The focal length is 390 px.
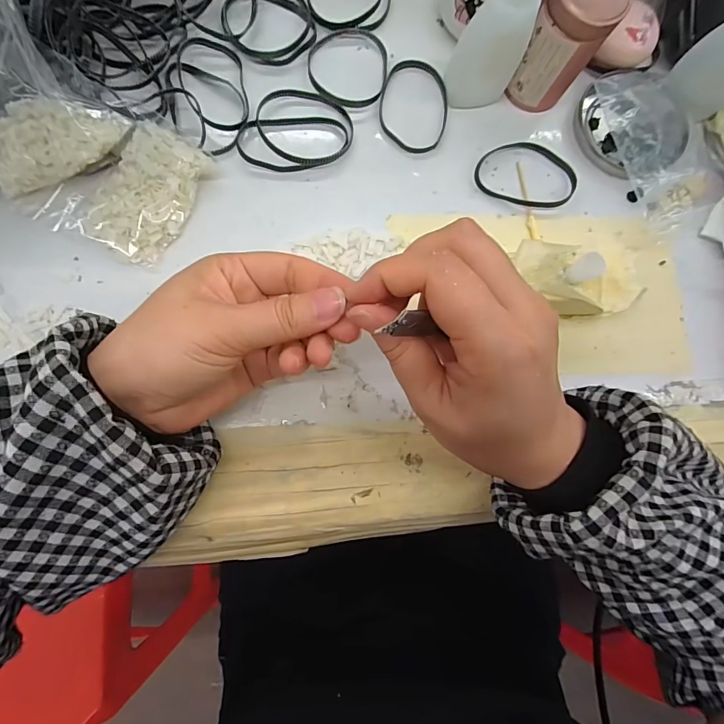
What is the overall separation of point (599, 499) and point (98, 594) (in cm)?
55.8

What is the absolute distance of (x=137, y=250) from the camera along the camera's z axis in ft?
0.761

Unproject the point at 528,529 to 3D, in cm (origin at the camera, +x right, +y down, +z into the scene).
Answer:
(7.9, 8.1, 19.4)

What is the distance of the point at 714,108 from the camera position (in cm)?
30.2

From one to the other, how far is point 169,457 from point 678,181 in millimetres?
367

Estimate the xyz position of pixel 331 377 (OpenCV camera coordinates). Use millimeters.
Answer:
(-21, 10, 245)

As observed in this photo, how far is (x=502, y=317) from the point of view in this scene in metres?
0.147

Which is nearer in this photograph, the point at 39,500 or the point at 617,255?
the point at 39,500

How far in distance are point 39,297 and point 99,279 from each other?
1.44 inches

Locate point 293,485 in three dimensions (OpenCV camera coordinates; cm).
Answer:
(-4.1, 7.2, 22.4)

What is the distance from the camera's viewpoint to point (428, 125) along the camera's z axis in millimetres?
282

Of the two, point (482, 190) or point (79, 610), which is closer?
point (482, 190)

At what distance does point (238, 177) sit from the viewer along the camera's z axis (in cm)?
25.3

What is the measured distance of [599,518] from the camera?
0.568ft

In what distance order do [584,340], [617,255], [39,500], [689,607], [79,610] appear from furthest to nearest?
[79,610] → [584,340] → [617,255] → [689,607] → [39,500]

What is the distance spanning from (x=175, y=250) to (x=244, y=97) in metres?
0.114

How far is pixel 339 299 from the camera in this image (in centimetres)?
17.1

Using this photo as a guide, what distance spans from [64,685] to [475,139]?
687mm

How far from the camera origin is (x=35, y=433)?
5.46 inches

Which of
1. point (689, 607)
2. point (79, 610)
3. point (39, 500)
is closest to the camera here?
point (39, 500)

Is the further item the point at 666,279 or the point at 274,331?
the point at 666,279

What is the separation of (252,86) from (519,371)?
25.7cm

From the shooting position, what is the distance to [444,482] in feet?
0.803
